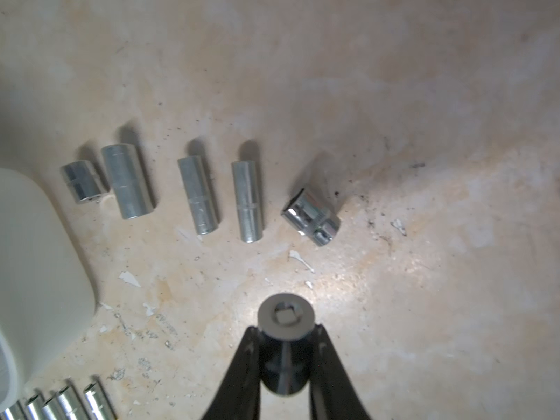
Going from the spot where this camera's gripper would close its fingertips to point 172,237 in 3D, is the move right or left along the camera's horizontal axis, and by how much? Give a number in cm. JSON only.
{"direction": "left", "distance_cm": 8.1}

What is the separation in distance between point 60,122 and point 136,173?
0.082 m

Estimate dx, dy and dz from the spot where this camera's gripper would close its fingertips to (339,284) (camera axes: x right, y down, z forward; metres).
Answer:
(0.041, -0.003, 0.063)

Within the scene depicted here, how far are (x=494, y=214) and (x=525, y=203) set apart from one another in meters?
0.015

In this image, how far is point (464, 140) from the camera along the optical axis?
12.6 cm

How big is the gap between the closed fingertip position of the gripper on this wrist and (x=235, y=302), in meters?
0.091

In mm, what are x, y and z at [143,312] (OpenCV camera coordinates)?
(-117, 82, 202)

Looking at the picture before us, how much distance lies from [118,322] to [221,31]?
0.234m

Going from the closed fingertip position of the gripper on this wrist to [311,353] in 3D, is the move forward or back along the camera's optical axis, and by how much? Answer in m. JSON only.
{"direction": "back", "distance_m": 0.018}

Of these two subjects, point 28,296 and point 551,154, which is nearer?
point 551,154

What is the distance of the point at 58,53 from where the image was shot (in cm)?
16.3

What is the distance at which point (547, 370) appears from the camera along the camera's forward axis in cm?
14.4

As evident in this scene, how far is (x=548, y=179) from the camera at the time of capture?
0.403ft

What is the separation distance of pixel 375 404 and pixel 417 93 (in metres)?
0.196

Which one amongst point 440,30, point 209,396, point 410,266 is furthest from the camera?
point 209,396

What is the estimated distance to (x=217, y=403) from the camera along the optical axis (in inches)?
2.65

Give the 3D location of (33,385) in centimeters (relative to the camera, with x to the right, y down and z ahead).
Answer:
(-27.6, 18.3, 26.3)

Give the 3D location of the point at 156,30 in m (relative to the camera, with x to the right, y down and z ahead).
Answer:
(-0.078, -0.106, 0.146)

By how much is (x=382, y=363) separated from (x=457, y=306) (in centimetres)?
6.1

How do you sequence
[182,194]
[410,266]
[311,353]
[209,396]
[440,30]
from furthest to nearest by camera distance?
[209,396]
[182,194]
[410,266]
[440,30]
[311,353]

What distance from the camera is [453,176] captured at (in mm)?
131

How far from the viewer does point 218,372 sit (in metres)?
0.199

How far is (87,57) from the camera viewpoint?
159mm

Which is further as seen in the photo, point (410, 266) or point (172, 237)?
point (172, 237)

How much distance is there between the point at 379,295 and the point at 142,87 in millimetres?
204

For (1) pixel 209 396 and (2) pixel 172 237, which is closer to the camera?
(2) pixel 172 237

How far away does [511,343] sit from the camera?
14.5cm
